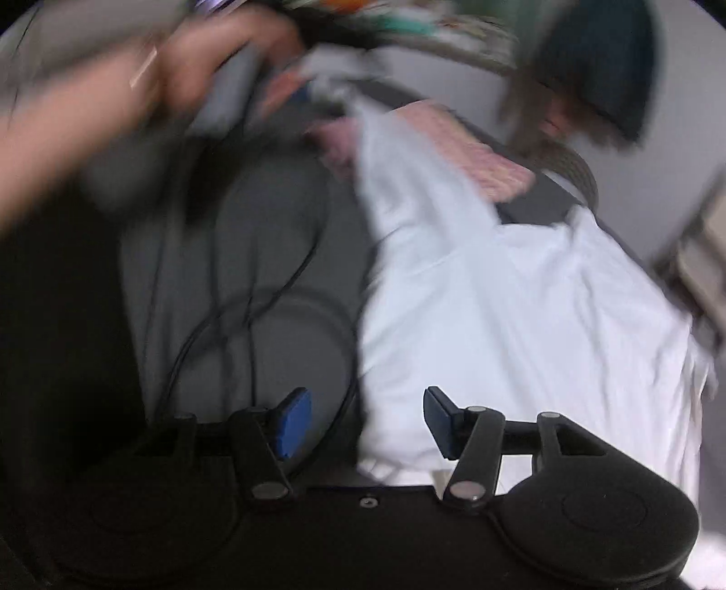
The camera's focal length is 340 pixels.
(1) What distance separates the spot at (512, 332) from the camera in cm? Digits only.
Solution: 28.4
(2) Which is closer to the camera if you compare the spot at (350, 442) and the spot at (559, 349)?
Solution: spot at (350, 442)
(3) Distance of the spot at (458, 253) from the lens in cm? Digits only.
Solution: 31.9
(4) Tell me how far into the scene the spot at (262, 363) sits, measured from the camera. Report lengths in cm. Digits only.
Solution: 21.3
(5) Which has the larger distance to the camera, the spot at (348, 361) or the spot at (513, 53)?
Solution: spot at (513, 53)
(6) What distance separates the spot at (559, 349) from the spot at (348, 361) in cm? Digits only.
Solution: 20.9
